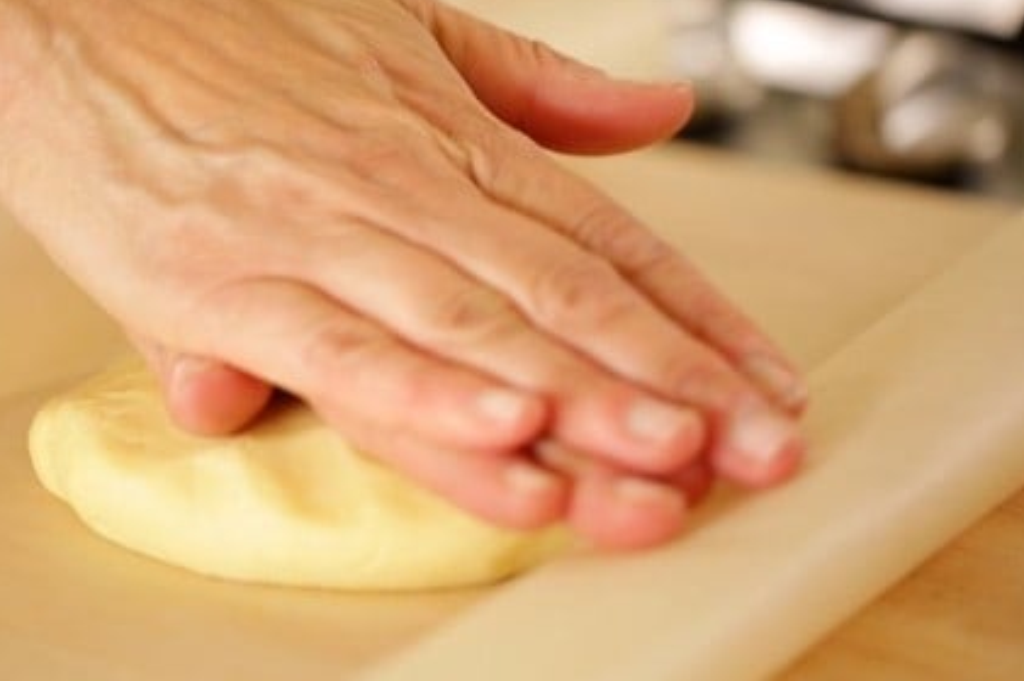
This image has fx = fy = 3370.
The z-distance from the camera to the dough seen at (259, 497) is 26.7 inches.
